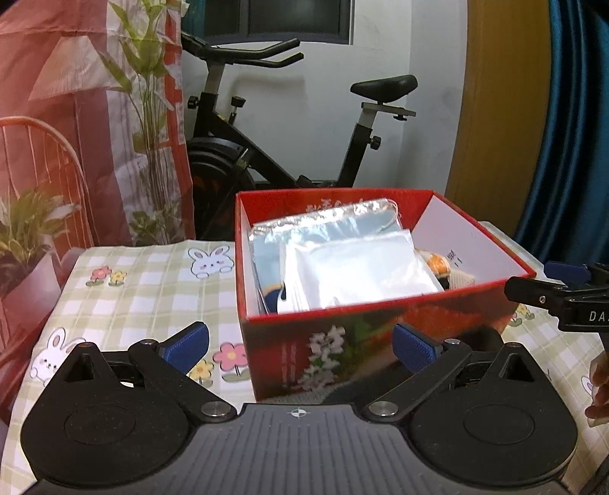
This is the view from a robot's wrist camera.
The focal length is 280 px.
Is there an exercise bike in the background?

Yes, a black exercise bike stands in the background.

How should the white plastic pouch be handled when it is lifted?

It should be gripped gently by an edge and raised slowly so that the thin plastic does not tear.

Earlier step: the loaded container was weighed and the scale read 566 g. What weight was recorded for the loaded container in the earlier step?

The recorded weight of the loaded container was 566 g.

am i right that the tablecloth at pixel (152, 281) is further from camera than the red box at pixel (380, 327)

yes

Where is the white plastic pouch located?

Inside the red box

